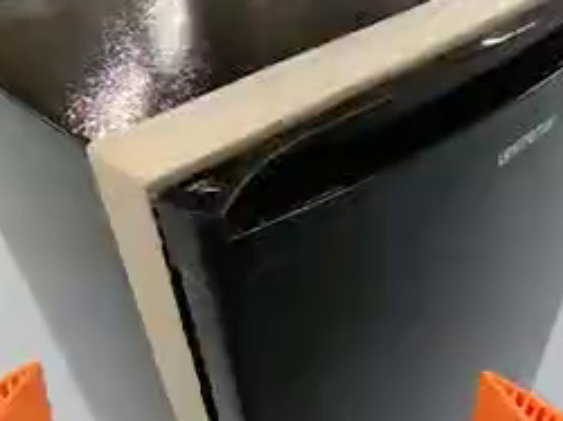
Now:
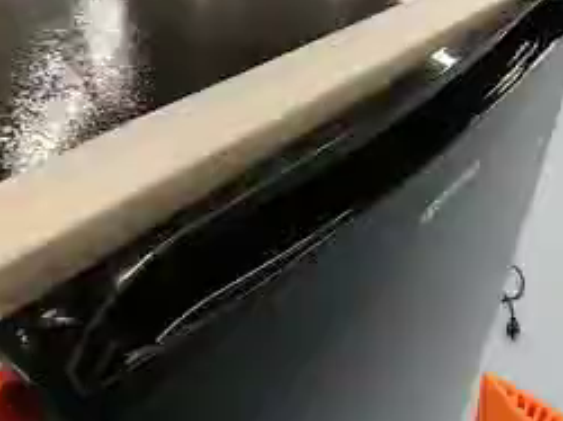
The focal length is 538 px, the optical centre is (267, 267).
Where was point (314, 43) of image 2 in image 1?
[414, 9]
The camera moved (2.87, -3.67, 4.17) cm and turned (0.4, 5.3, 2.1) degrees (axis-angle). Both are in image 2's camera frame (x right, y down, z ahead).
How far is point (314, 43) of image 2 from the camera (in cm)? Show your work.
Match in image 1: (414, 9)
Lens distortion: small
With the camera's turn undone = (414, 9) rotated by (-0.4, -5.3, -2.1) degrees = (352, 14)
Disparity in x = 352 - 314 = 38 px
Pixels from centre = 352 - 267 = 85 px
Depth = (focal length × move right - pixels from centre × move ahead) / disparity = (538 × 2.87 - 85 × 4.17) / 38 = (1544.06 - 354.45) / 38 = 1189.61 / 38 = 31.3 cm
